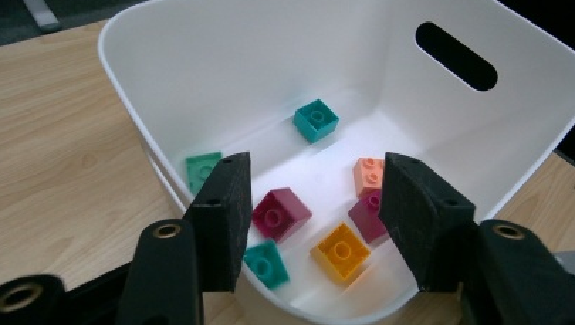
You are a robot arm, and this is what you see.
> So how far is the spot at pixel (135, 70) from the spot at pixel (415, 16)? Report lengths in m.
0.234 meters.
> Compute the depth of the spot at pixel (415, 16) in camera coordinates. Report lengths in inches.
10.6 inches.
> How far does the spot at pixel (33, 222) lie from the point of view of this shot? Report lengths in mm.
230 millimeters.
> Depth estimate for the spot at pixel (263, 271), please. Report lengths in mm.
216 millimeters.
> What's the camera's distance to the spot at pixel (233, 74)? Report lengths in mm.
235 millimeters.
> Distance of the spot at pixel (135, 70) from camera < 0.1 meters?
No.
